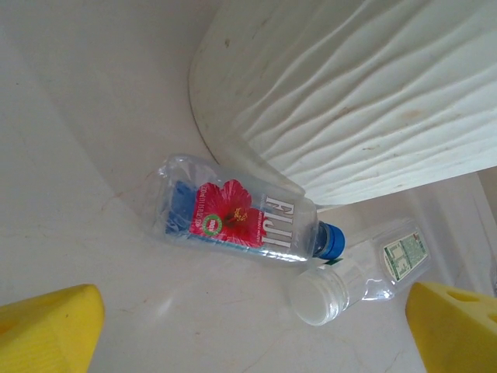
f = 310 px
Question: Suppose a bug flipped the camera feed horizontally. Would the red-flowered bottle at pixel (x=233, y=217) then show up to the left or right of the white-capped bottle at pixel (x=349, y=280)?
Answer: right

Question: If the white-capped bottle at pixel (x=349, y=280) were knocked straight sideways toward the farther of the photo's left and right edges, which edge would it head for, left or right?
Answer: left

